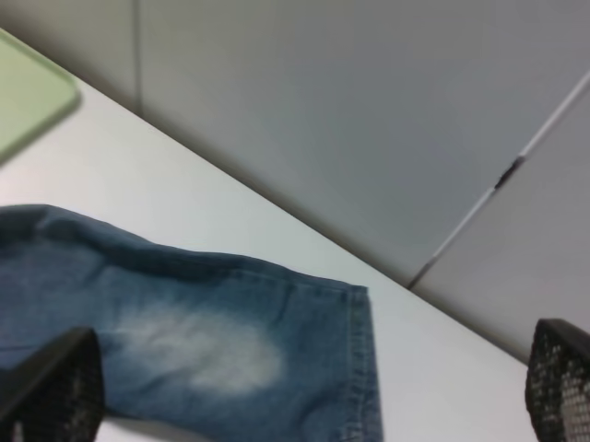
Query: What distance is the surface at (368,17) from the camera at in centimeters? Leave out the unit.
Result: 46.3
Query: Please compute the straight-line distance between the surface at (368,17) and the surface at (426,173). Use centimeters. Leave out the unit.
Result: 16.4
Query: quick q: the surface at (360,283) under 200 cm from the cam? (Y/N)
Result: Y
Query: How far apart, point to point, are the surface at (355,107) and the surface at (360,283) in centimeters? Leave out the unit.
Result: 20.7
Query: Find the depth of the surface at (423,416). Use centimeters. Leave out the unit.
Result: 57.1
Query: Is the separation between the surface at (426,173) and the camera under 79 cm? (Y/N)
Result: Y
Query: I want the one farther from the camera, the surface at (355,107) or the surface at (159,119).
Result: surface at (159,119)
